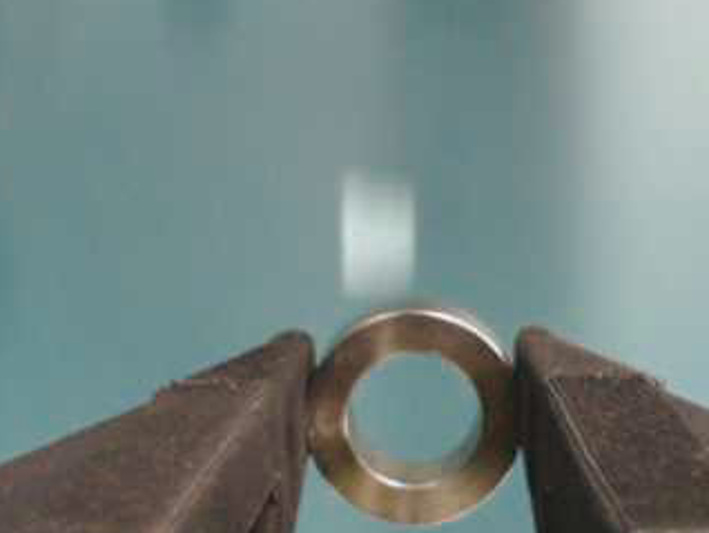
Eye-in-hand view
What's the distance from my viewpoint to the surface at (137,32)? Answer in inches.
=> 10 in
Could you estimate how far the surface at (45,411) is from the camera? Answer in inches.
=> 9 in
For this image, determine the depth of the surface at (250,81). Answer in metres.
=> 0.25 m
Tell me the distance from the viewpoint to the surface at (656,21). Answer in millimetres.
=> 249 mm
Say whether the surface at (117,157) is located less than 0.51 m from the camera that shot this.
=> Yes
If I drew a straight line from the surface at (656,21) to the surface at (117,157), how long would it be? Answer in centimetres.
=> 10 cm
